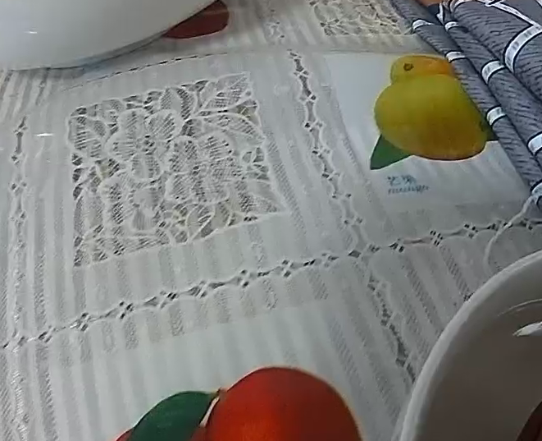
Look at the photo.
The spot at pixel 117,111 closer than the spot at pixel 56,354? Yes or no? no
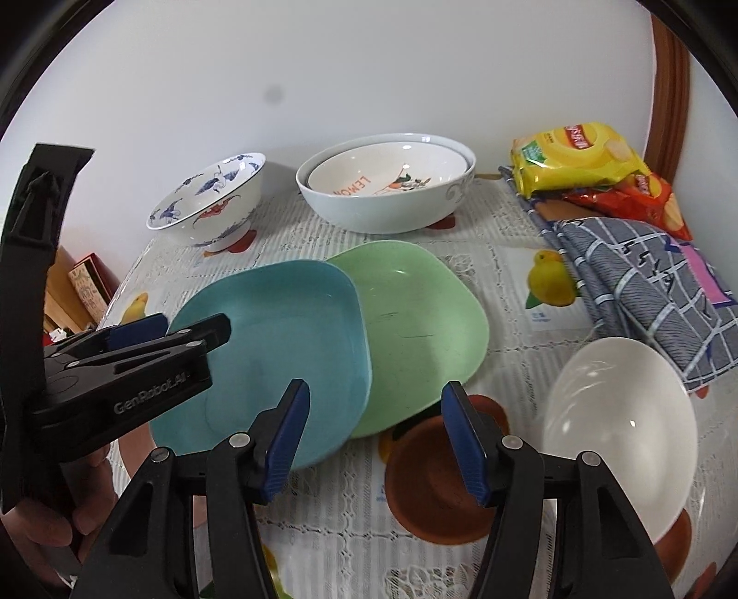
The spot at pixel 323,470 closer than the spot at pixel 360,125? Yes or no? yes
